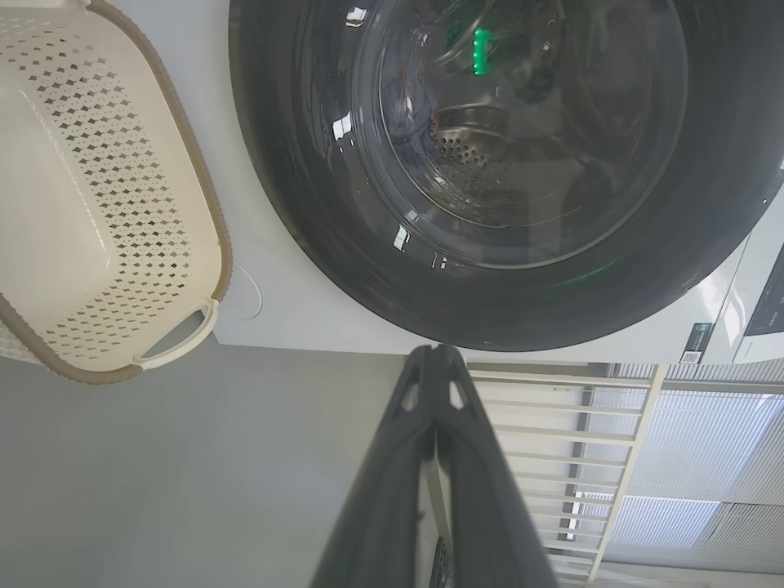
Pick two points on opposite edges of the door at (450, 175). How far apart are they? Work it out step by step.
Physical span: about 44.1 cm
Endpoints: (258, 175), (774, 175)
Apparent span = 774 - 258 = 516 px
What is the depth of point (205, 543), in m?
0.57
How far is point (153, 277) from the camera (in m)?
0.44
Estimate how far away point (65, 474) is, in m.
0.39
